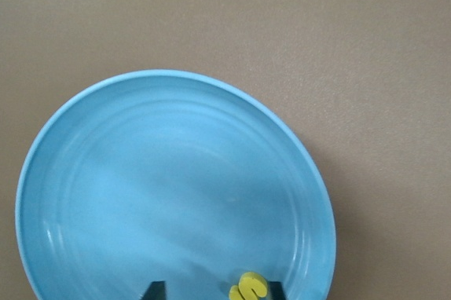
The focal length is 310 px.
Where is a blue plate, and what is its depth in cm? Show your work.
Position in the image: (163, 176)
Edge pixels: (16, 218), (332, 218)
Size in pixels = 332 - 16 = 316 px
Real size ≈ 19.4 cm
Depth = focal length · real size / size in pixels = 310 · 19.4 / 316 = 19.0 cm
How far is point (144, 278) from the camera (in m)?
0.207
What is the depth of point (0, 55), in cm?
20.3
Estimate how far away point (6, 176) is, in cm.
21.8
